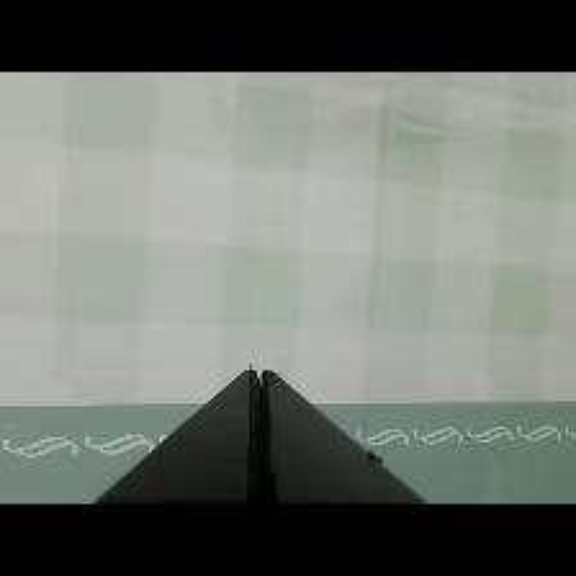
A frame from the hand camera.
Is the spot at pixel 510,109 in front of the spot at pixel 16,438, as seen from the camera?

no

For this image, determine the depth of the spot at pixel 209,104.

around 28.9 centimeters

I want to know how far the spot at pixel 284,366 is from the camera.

around 30.9 centimeters

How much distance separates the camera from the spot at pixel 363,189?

around 31.6 centimeters

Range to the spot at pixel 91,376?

around 28.0 centimeters

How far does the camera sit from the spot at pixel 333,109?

around 30.8 centimeters

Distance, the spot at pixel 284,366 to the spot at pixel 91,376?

around 9.3 centimeters

